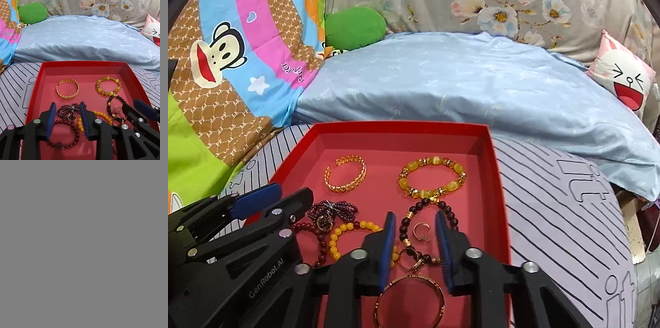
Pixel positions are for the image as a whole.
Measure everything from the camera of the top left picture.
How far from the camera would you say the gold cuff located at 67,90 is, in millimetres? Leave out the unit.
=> 216
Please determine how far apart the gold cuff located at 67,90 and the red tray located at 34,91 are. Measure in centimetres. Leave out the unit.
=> 8.3
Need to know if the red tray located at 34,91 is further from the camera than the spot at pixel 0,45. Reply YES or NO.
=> NO
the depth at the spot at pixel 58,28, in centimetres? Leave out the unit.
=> 48.7
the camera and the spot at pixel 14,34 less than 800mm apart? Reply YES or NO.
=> YES
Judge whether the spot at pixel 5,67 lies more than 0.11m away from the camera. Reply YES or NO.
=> YES
